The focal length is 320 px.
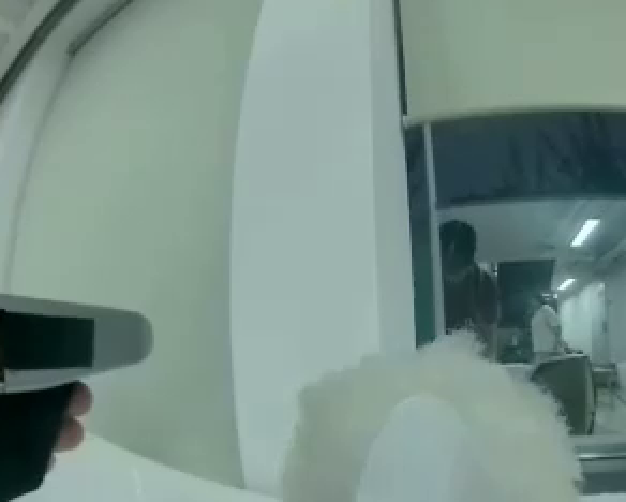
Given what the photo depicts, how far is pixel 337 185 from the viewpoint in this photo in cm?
41.8

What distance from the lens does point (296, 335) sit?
38.8 cm

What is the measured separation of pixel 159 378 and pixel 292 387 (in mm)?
449

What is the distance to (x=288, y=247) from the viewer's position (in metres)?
0.427

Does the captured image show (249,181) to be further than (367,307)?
Yes

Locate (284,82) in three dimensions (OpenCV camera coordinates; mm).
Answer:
(-52, -254, 520)

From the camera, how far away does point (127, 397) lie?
70.8cm

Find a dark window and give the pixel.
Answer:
(592, 322)

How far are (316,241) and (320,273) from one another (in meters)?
0.040

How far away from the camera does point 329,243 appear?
1.314ft

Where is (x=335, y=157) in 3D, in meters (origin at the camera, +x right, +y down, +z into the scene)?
(0.025, -0.117, 0.431)

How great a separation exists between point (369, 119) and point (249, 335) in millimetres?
311

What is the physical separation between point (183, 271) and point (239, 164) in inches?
12.49

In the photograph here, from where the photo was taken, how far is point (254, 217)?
0.469 meters

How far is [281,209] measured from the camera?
0.448m

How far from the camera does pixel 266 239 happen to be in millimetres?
448
